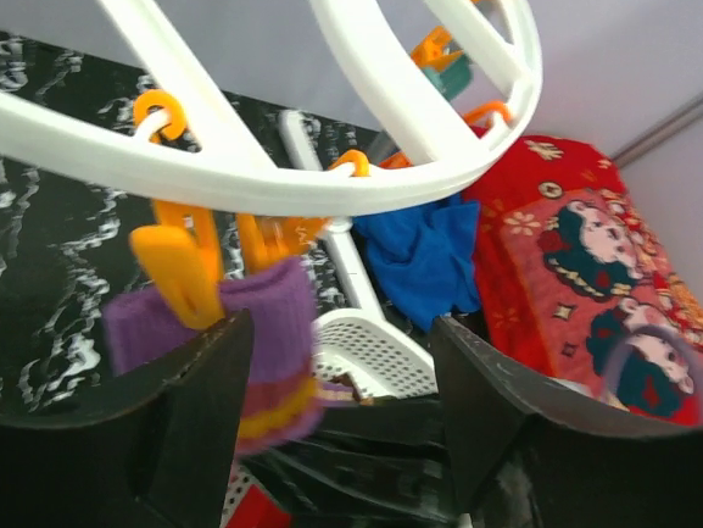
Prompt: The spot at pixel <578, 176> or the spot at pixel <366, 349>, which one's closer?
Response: the spot at pixel <366, 349>

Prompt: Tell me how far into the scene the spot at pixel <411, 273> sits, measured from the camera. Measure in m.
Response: approx. 0.68 meters

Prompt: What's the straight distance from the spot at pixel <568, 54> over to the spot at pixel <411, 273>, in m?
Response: approx. 0.42 meters

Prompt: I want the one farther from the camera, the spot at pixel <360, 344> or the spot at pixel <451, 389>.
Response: the spot at pixel <360, 344>

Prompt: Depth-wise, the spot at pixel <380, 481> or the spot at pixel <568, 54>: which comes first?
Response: the spot at pixel <380, 481>

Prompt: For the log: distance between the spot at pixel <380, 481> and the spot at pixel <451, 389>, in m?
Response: approx. 0.10 meters

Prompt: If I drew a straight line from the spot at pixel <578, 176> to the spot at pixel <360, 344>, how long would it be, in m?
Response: approx. 0.47 meters

